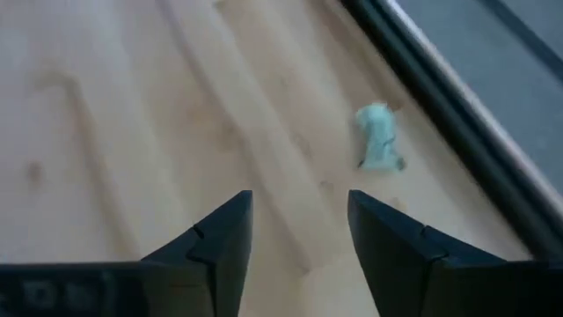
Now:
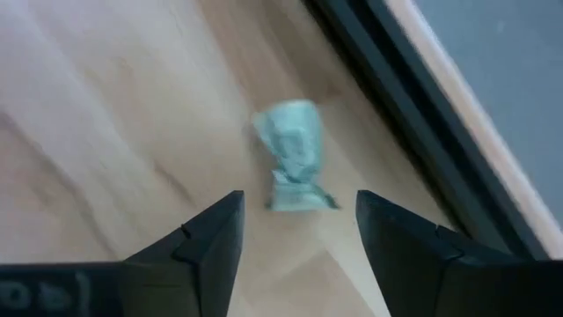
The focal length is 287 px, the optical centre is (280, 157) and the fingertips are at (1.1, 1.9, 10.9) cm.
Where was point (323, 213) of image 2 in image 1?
[393, 171]
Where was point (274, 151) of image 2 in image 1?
[367, 132]
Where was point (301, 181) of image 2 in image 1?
[383, 147]
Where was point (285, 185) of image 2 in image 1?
[374, 149]
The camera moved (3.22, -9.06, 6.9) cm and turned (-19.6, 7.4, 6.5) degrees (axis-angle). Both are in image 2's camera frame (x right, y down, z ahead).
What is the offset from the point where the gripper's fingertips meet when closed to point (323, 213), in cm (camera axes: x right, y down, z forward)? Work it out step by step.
Match in image 1: (393, 171)
Lens distortion: small
Corrected for the turn = (393, 171) rotated by (19.6, -7.4, -6.5) degrees = (351, 61)
Shift in y = 61 − 213 = -152 px
Pixels from centre = 61 − 157 = -96 px
Depth = (focal length × move down − pixels from centre × move ahead) / shift = (287 × (-9.06) − (-96) × 6.9) / (-152) = (-2600.22 − (-662.4)) / (-152) = -1937.82 / (-152) = 12.7 cm
Right of the camera = (x − centre x) × depth / focal length = (323 − 280) × 12.7 / 287 = 1.9 cm
Down from the camera = (y − centre y) × depth / focal length = (213 − 157) × 12.7 / 287 = 2.5 cm
Offset = (right, down, depth) − fingertips = (1.9, 2.5, 12.7) − (1.1, 1.9, 10.9) = (0.8, 0.6, 1.8) cm
Between the fingers? no
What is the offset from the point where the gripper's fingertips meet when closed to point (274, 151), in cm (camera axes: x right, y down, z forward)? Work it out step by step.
Match in image 1: (367, 132)
Lens distortion: small
Corrected for the turn = (367, 132) rotated by (19.6, -7.4, -6.5) degrees = (325, 20)
Shift in y = 20 − 151 = -131 px
Pixels from centre = 20 − 157 = -137 px
Depth = (focal length × move down − pixels from centre × move ahead) / shift = (287 × (-9.06) − (-137) × 6.9) / (-131) = (-2600.22 − (-945.3)) / (-131) = -1654.92 / (-131) = 12.6 cm
Right of the camera = (x − centre x) × depth / focal length = (274 − 280) × 12.6 / 287 = -0.3 cm
Down from the camera = (y − centre y) × depth / focal length = (151 − 157) × 12.6 / 287 = -0.3 cm
Offset = (right, down, depth) − fingertips = (-0.3, -0.3, 12.6) − (1.1, 1.9, 10.9) = (-1.4, -2.2, 1.7) cm
Between the fingers? no
